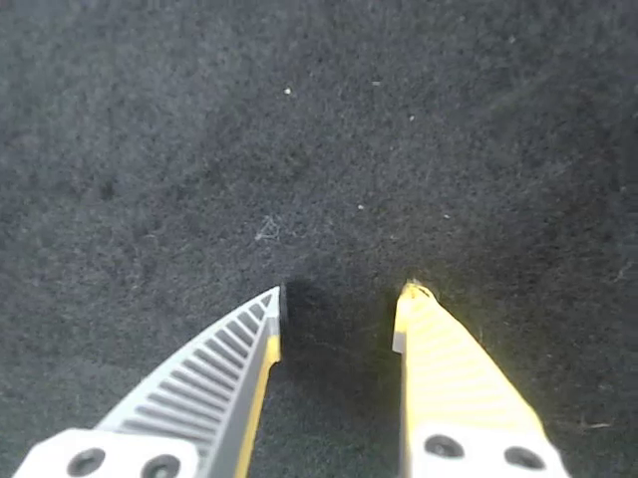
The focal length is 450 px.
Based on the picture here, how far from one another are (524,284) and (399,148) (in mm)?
61

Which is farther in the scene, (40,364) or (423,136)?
(40,364)

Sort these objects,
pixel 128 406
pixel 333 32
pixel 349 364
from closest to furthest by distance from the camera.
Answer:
pixel 128 406
pixel 333 32
pixel 349 364

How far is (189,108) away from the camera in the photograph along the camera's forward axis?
0.472 ft

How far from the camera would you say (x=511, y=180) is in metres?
0.142

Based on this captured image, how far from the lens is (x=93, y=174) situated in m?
0.152

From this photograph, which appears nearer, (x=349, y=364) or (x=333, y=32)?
(x=333, y=32)

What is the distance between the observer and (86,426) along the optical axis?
0.579 ft

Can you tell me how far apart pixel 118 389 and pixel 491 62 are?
0.563ft

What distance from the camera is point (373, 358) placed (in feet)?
0.526

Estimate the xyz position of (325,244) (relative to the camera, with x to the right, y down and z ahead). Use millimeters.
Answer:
(2, 2, 152)

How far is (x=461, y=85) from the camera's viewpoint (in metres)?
0.136

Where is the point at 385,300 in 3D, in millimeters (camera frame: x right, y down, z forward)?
(23, 21, 155)

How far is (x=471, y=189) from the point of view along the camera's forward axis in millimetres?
143

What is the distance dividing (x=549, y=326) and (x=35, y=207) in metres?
0.180

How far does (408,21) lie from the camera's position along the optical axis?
133mm

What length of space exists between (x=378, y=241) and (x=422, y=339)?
4.6 centimetres

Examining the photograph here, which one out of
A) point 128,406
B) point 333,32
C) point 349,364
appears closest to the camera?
point 128,406

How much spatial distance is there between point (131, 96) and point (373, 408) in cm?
13.6

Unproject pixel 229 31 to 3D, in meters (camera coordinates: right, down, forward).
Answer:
(-0.027, -0.063, 0.137)

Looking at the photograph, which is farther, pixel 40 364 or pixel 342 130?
pixel 40 364

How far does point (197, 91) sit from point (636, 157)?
13.7 cm

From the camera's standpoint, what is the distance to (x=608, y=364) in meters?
0.153
